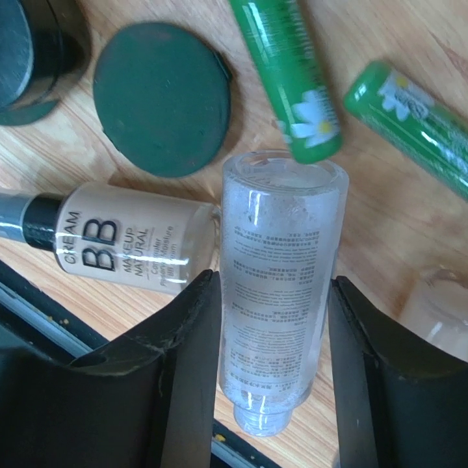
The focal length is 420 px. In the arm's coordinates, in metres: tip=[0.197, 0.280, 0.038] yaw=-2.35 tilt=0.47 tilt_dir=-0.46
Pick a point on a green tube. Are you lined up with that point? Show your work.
Green tube: at (295, 70)
Where the gripper would land: (278, 280)
Offset right in the picture ≈ 0.005 m
Offset up in the picture ≈ 0.070 m
Picture right, in the arm's axes = (cos(yaw), sin(yaw)) = (cos(-2.35), sin(-2.35)) = (-0.703, -0.711)
Picture up, in the arm's axes = (-sin(yaw), cos(yaw)) = (0.711, -0.703)
Move = offset right × picture right + offset up × picture up = 0.005 × (-0.703, -0.711) + 0.070 × (0.711, -0.703) = (0.046, -0.053) m
Goal = tip + move = (0.197, 0.280) + (0.046, -0.053) = (0.243, 0.227) m
Length of the move = √(0.046² + (-0.053)²) = 0.070 m
Lined up (within 0.02 m)? 0.070 ≥ 0.02, so no
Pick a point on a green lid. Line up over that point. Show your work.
Green lid: at (162, 77)
Where the gripper would land: (278, 280)
Offset right in the picture ≈ -0.041 m
Offset up in the picture ≈ 0.067 m
Picture right, in the arm's axes = (cos(yaw), sin(yaw)) = (cos(-2.35), sin(-2.35)) = (-0.703, -0.711)
Picture up, in the arm's axes = (-sin(yaw), cos(yaw)) = (0.711, -0.703)
Move = offset right × picture right + offset up × picture up = -0.041 × (-0.703, -0.711) + 0.067 × (0.711, -0.703) = (0.076, -0.018) m
Goal = tip + move = (0.197, 0.280) + (0.076, -0.018) = (0.273, 0.262) m
Length of the move = √(0.076² + (-0.018)²) = 0.078 m
Lined up already (within 0.02 m)? 0.078 ≥ 0.02, so no
